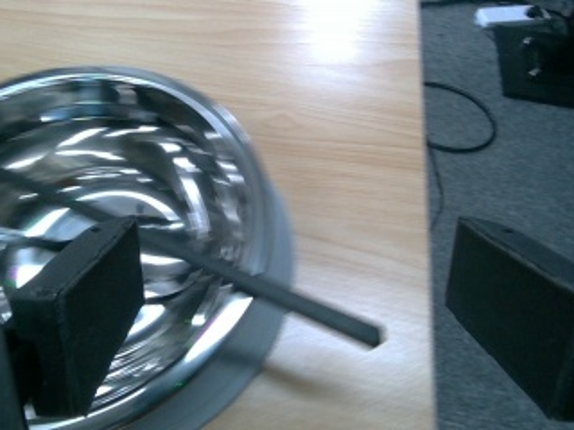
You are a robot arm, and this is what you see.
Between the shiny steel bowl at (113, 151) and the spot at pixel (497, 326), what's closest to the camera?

the spot at pixel (497, 326)

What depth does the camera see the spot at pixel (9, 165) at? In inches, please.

6.0 inches

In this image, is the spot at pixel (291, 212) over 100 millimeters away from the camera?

yep

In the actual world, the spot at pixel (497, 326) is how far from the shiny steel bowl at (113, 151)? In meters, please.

0.157 meters

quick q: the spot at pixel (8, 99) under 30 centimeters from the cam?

yep

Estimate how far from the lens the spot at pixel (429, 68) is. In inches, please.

45.3 inches

